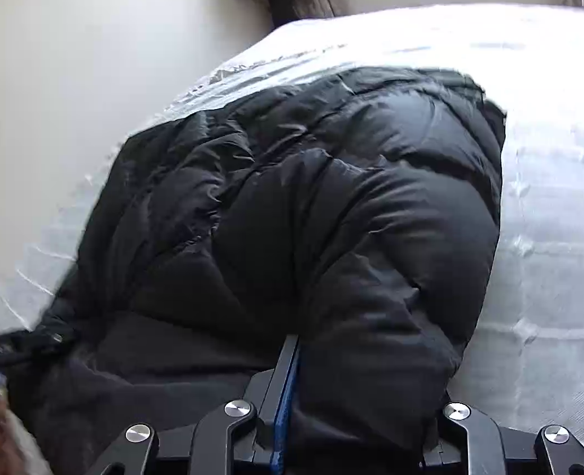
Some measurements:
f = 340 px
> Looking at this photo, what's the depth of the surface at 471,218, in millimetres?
Around 113 mm.
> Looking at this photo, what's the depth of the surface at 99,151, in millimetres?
Around 1479 mm.
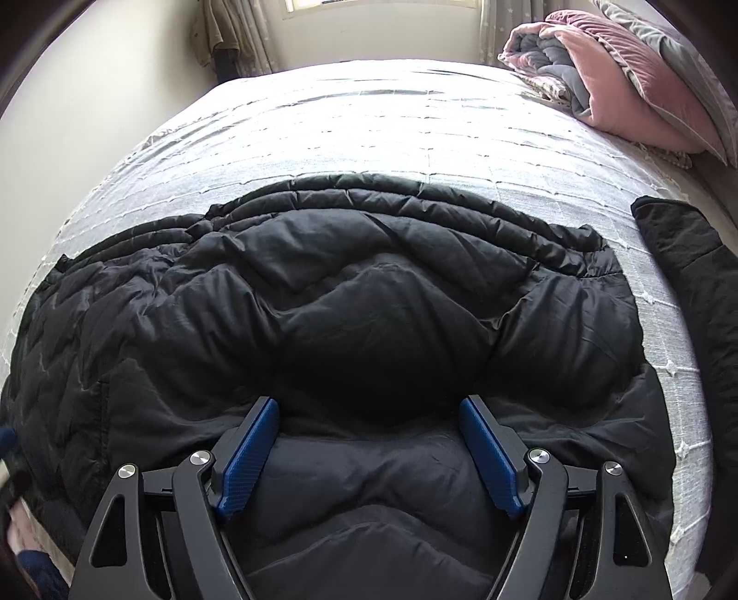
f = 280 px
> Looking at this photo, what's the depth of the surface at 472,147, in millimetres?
Around 324 mm.
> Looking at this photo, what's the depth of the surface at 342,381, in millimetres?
Around 121 mm.
